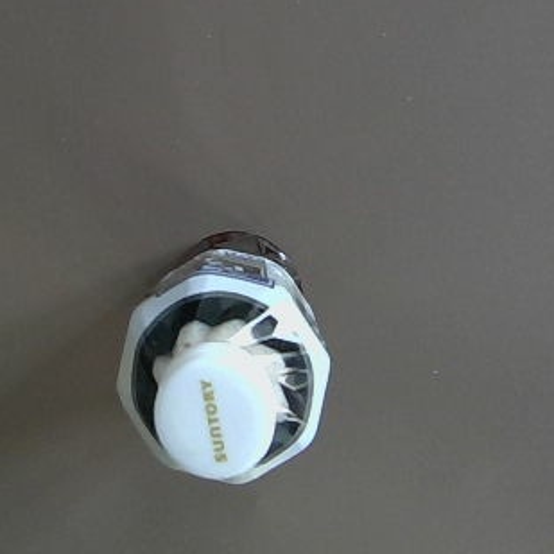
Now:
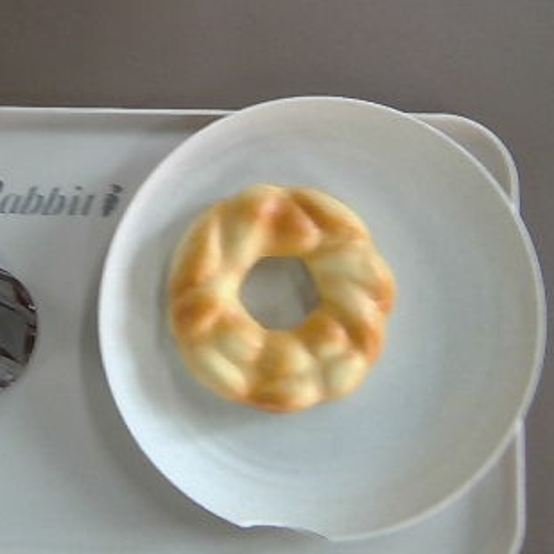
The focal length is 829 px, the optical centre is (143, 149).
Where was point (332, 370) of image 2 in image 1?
out of view
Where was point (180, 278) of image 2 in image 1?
out of view
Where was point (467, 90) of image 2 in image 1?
out of view
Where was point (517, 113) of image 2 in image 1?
out of view
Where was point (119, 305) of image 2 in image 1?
out of view
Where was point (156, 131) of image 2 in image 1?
out of view
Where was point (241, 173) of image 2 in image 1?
out of view
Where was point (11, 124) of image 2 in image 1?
out of view
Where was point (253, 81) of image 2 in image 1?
out of view
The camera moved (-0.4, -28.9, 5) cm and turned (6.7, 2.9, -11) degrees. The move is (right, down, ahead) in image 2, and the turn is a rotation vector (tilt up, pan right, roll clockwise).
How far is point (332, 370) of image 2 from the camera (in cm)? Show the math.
In image 1: out of view, so can't triangulate
Estimated depth ≈ 36.8 cm
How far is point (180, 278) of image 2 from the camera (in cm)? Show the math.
In image 1: out of view, so can't triangulate
Estimated depth ≈ 38.4 cm
